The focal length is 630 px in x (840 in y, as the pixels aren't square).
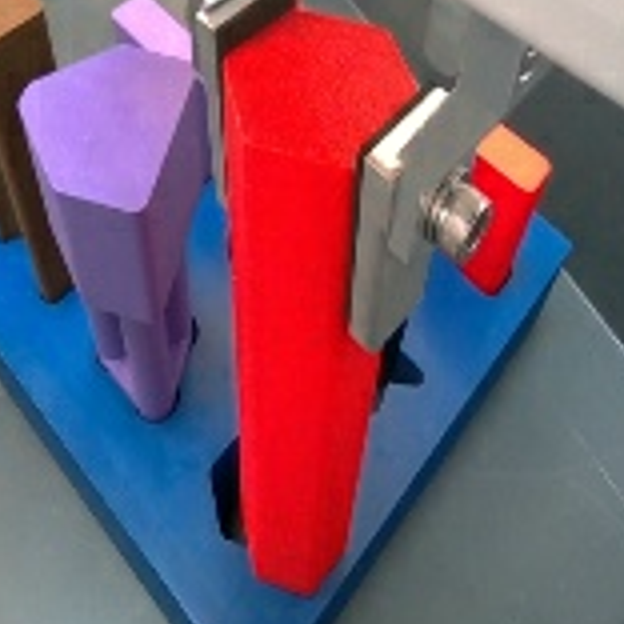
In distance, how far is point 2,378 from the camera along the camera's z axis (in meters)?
0.299

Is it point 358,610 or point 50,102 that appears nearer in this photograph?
point 50,102

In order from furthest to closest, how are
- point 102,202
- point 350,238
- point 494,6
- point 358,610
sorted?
point 358,610, point 102,202, point 350,238, point 494,6

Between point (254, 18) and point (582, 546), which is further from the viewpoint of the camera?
point (582, 546)

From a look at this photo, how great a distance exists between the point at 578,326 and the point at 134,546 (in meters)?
0.263

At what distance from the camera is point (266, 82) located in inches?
4.95

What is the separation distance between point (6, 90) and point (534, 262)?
242 millimetres

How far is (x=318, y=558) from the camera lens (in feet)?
0.675

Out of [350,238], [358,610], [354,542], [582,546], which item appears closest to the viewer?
[350,238]

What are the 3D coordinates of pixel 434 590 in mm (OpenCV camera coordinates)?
(56, 96, 285)

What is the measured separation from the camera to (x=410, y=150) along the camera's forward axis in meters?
0.106

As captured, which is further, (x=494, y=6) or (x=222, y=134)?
(x=222, y=134)

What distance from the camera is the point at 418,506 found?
11.97 inches

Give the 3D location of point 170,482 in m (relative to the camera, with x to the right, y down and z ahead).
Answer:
(-0.057, 0.051, 0.245)

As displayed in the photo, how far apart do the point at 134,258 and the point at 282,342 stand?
63mm

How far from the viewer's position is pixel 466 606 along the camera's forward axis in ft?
0.929

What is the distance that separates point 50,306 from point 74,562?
0.290 ft

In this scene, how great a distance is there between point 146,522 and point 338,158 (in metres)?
0.163

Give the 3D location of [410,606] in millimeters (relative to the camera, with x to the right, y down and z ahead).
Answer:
(45, 101, 281)

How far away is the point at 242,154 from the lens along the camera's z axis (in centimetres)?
11.6

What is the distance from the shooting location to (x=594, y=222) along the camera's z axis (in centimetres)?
36.3

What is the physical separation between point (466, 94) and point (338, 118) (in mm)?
26

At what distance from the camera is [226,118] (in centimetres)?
13.5
